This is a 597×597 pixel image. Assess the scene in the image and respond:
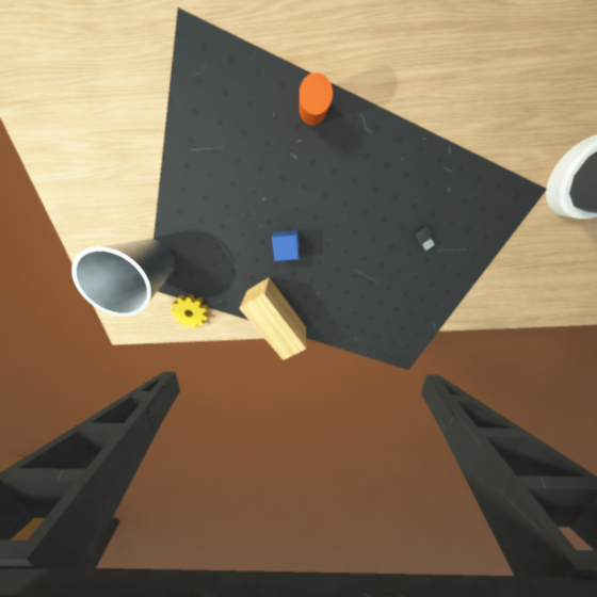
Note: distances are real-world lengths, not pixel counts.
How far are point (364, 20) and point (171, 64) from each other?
7.71 inches

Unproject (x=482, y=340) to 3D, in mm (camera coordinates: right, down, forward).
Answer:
(872, 200, 1169)

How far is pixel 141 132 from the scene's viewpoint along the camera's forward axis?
27.9 centimetres

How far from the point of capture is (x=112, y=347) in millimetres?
1202

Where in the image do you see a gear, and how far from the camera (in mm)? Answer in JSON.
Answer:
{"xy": [194, 307], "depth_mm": 368}

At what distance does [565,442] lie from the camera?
151.4cm

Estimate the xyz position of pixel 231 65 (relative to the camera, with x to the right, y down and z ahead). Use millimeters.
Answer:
(-68, -238, 252)

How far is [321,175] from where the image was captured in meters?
0.30

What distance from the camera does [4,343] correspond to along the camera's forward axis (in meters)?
1.20

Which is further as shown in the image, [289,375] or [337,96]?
[289,375]

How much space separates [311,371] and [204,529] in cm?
195.5

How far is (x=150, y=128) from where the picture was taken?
27.7cm

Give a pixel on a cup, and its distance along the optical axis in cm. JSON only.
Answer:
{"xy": [120, 276], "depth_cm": 31.9}

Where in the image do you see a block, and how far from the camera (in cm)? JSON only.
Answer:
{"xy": [286, 245], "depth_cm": 30.5}

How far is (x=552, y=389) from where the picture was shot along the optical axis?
4.301 feet

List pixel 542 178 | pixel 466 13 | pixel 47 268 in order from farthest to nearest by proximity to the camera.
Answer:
1. pixel 47 268
2. pixel 542 178
3. pixel 466 13

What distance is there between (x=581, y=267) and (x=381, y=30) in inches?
15.75

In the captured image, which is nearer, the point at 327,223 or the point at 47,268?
the point at 327,223

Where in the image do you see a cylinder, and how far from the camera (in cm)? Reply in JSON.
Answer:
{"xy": [315, 98], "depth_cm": 21.9}

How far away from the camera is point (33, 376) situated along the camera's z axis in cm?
129.5

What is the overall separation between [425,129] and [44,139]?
0.43 meters

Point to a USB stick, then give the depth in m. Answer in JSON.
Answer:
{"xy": [423, 237], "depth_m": 0.320}
